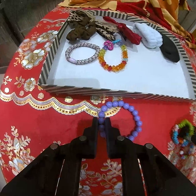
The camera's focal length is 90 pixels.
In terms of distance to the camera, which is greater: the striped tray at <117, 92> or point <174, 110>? point <174, 110>
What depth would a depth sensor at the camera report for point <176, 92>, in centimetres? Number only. 15.6
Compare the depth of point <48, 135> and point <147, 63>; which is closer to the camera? point <48, 135>
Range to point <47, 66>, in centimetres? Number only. 12.1
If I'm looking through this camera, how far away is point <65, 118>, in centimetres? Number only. 13.1
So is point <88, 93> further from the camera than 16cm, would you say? no
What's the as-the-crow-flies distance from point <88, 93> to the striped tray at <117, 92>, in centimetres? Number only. 3.7
